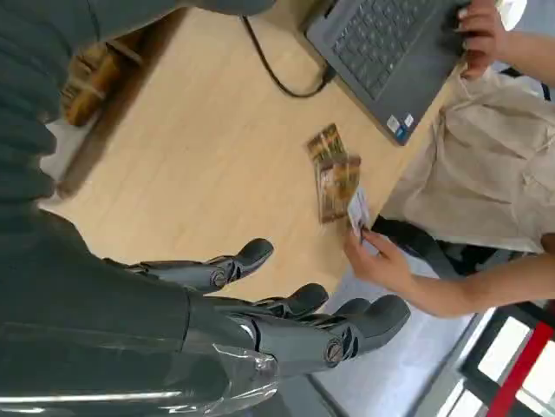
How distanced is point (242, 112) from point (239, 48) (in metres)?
0.068

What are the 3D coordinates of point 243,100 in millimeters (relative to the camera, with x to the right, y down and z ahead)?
(-37, -121, 427)

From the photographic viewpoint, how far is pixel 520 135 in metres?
0.675

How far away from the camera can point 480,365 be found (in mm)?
3188

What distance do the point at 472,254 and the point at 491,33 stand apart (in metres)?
0.691

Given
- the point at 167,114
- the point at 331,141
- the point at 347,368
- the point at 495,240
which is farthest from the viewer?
the point at 347,368

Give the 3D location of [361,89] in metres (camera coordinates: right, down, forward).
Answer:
(0.113, -0.159, 0.495)

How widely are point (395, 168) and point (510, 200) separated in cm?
27.3

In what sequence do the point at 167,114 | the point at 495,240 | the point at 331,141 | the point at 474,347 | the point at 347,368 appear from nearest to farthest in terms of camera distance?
the point at 167,114 → the point at 331,141 → the point at 495,240 → the point at 347,368 → the point at 474,347

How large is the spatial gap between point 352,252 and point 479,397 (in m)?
3.348

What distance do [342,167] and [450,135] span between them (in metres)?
0.378

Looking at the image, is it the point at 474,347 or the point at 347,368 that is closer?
the point at 347,368

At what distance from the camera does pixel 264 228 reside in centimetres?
51.6

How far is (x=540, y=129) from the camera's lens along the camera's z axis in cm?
64.9

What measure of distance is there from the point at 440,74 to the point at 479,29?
0.081m

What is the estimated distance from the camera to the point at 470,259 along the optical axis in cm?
104.2

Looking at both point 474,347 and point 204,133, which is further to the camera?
point 474,347

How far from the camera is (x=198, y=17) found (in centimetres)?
36.4

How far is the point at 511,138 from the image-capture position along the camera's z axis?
2.247 ft

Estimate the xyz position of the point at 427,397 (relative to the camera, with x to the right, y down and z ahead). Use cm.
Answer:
(131.4, 165.9, 316.6)

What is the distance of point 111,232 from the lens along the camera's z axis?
1.341 ft

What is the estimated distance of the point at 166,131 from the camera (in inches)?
15.53
